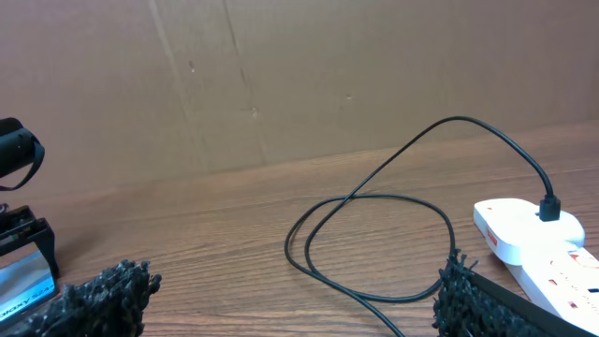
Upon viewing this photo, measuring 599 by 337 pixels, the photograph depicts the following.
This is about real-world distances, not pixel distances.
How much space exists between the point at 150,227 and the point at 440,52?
23.60 inches

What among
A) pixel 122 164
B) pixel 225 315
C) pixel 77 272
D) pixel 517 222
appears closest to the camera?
pixel 517 222

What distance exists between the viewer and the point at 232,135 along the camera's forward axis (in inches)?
25.66

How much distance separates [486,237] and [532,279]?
0.069m

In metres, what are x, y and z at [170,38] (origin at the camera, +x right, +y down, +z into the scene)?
(-0.242, -0.247, 0.580)

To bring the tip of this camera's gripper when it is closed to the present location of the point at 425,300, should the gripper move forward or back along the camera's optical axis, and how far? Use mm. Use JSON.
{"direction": "forward", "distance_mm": 196}

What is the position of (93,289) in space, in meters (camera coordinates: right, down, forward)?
(-0.048, 0.029, 0.071)

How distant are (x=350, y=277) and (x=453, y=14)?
47.1 centimetres

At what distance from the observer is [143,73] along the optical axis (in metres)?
0.614

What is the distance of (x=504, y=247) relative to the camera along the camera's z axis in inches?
10.88

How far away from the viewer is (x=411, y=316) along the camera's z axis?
0.916 feet

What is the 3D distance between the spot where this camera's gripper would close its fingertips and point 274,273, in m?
0.287

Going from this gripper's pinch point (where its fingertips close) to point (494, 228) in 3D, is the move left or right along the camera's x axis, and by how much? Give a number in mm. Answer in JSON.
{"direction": "right", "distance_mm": 190}

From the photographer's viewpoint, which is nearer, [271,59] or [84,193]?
[271,59]

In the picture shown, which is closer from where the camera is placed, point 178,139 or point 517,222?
point 517,222

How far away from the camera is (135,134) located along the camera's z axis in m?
0.675

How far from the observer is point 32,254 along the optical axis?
51.6 cm

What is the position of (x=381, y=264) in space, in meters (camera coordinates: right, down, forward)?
(0.096, 0.110, 0.344)

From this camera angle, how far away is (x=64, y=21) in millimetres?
586

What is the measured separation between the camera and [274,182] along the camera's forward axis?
588 mm

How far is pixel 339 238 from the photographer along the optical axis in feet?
1.310

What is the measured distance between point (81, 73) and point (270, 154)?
0.428m

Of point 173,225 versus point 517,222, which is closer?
point 517,222

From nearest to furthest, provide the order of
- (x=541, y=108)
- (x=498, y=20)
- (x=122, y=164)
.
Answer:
(x=498, y=20), (x=541, y=108), (x=122, y=164)

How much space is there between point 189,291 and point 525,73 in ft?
2.132

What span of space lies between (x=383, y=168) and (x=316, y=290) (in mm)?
286

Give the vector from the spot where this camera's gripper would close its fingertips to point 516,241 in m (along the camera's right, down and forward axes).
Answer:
(0.197, 0.031, 0.175)
